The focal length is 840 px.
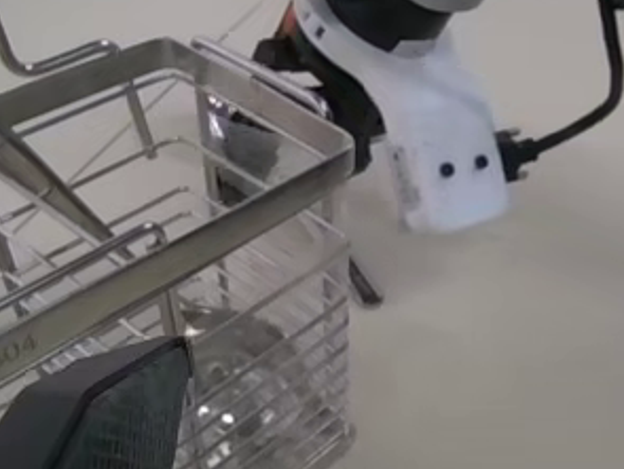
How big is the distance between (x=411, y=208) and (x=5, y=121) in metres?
0.142

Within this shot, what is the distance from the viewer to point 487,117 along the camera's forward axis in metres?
0.324

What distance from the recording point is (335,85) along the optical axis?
339 millimetres

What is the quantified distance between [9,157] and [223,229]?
0.072 metres

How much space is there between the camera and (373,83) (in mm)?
317

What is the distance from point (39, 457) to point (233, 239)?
13.7cm

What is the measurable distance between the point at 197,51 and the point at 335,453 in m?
0.143

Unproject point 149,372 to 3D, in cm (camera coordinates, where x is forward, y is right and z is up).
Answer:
(9.1, -1.7, -1.5)

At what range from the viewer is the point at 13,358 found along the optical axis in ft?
0.582

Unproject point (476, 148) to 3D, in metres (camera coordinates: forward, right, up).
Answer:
(0.319, 0.063, 0.032)

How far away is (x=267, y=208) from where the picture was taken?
209 mm

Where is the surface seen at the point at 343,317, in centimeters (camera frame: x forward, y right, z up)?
(25.5, 1.0, -2.6)

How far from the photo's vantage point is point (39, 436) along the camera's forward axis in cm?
7.2

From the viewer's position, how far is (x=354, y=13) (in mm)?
312

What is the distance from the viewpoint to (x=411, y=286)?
1.224 ft

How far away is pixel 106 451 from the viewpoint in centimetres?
7.7
